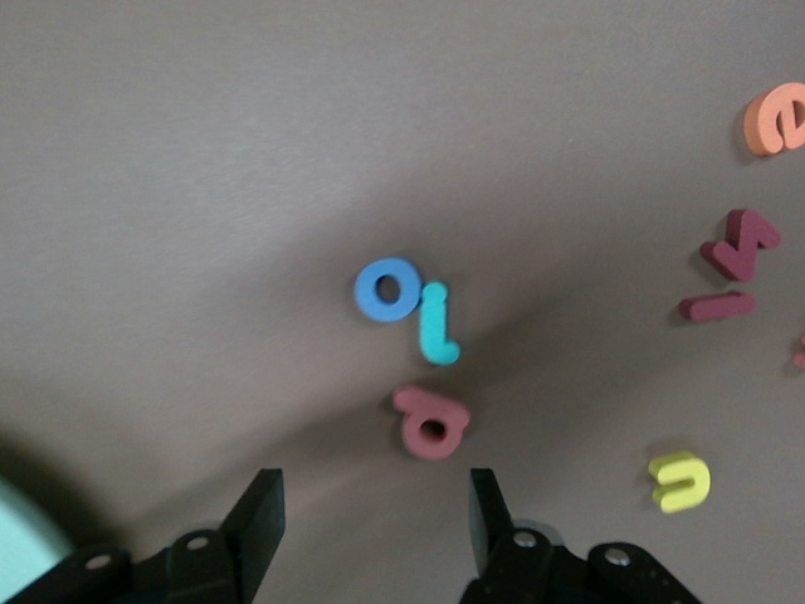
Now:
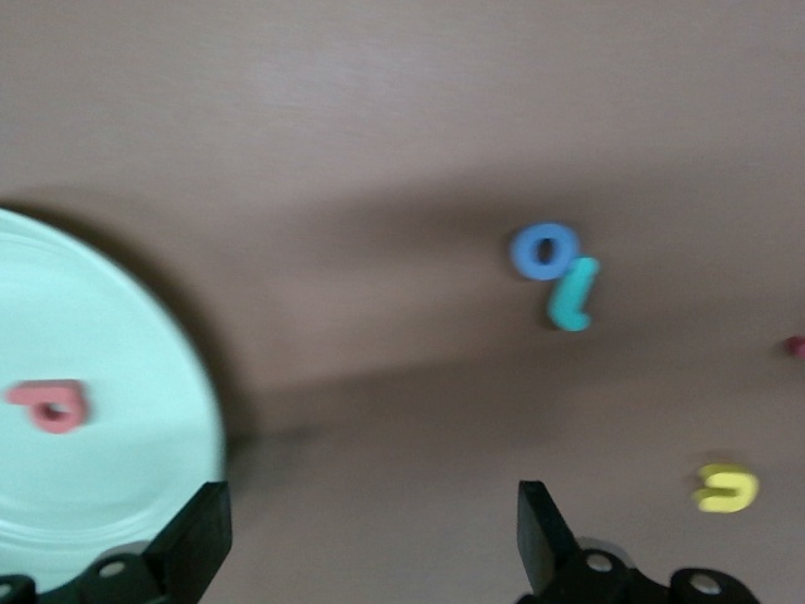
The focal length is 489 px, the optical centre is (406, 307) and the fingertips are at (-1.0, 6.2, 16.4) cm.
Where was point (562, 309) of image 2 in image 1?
[432, 343]
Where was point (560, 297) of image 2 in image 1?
[425, 331]
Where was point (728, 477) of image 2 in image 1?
[677, 468]
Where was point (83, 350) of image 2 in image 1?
out of view
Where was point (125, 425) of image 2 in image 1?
out of view
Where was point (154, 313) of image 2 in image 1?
out of view
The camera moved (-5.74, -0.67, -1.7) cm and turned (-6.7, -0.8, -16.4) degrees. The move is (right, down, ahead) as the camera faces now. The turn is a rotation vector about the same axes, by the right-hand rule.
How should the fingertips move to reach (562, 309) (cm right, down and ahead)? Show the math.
In image 1: (432, 343)
Lens distortion: small
With the camera's turn undone = (432, 343) rotated by (6.7, 0.8, 16.4) degrees = (436, 293)
Parallax in x = 436 - 562 = -126 px
Pixels from centre = 436 - 406 = 30 px
Depth = (focal length · move right - pixels from centre · move ahead) / parallax = (489 · (-5.74) - 30 · (-1.7)) / (-126) = (-2806.86 - (-51)) / (-126) = -2755.86 / (-126) = 21.9 cm
Right of the camera = (x - centre x) · depth / focal length = (562 - 406) · 21.9 / 489 = 7.0 cm
Down from the camera = (y - centre y) · depth / focal length = (309 - 307) · 21.9 / 489 = 0.1 cm
From the fingertips = (right, down, depth) - fingertips = (7.0, 0.1, 21.9) - (-1.0, 6.2, 16.4) = (8.0, -6.1, 5.5) cm
Between the fingers? no
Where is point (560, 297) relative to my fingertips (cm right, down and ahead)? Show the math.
In image 1: (425, 331)
Lens distortion: small
With the camera's turn undone = (425, 331) rotated by (6.7, 0.8, 16.4) degrees = (432, 280)
Parallax in x = 432 - 560 = -128 px
Pixels from centre = 432 - 406 = 26 px
Depth = (focal length · move right - pixels from centre · move ahead) / parallax = (489 · (-5.74) - 26 · (-1.7)) / (-128) = (-2806.86 - (-44.2)) / (-128) = -2762.66 / (-128) = 21.6 cm
Right of the camera = (x - centre x) · depth / focal length = (560 - 406) · 21.6 / 489 = 6.8 cm
Down from the camera = (y - centre y) · depth / focal length = (297 - 307) · 21.6 / 489 = -0.4 cm
From the fingertips = (right, down, depth) - fingertips = (6.8, -0.4, 21.6) - (-1.0, 6.2, 16.4) = (7.8, -6.6, 5.2) cm
Between the fingers? no
